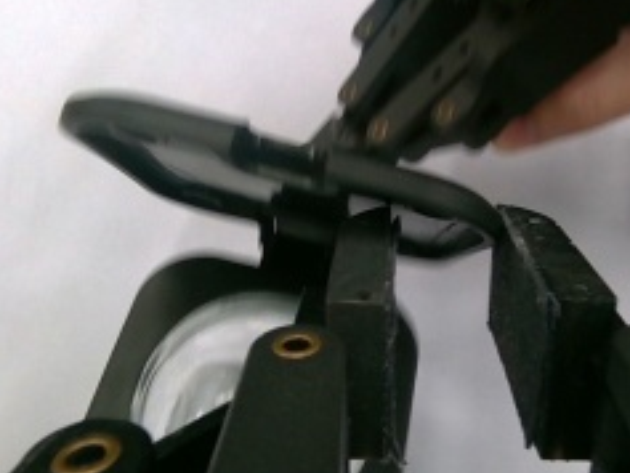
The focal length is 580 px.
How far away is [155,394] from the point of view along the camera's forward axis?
12.8cm

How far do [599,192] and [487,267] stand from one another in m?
0.081

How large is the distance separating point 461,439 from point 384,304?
166 mm

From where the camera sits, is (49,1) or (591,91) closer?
(591,91)

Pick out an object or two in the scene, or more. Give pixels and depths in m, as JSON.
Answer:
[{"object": "black handle strap", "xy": [221, 158], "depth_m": 0.104}, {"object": "jar", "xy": [208, 354], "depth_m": 0.135}]

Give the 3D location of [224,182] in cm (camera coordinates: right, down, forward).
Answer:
(-1.8, -1.1, 12.4)

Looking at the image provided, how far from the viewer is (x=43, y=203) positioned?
0.833 ft

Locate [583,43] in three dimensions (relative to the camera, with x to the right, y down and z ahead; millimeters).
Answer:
(72, -52, 149)

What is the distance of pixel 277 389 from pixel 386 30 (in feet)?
0.485

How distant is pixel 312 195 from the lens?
0.391 feet

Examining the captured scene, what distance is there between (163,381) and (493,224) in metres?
0.078

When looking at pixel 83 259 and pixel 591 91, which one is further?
pixel 83 259

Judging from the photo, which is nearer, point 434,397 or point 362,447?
point 362,447

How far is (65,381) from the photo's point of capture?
0.719 ft

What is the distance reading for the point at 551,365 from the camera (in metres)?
0.075

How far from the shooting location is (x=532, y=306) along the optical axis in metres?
0.081

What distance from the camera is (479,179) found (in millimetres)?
280

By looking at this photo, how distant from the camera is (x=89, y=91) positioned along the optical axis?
28.3 centimetres
